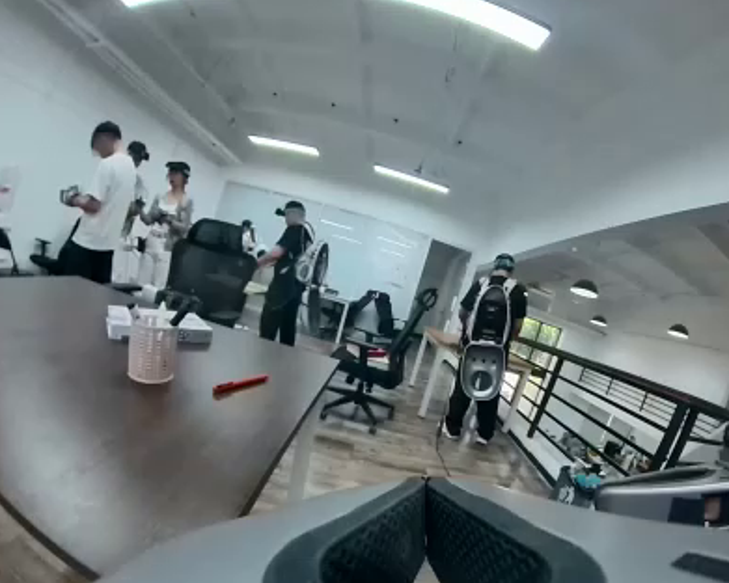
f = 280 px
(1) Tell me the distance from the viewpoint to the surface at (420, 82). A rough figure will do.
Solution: about 3.3 meters
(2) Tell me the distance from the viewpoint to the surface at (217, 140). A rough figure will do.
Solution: about 4.7 meters
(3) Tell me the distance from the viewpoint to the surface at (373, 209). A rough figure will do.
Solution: about 5.3 meters
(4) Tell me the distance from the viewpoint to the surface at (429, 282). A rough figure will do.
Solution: about 5.4 meters
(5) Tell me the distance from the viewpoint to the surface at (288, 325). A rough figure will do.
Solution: about 2.6 meters
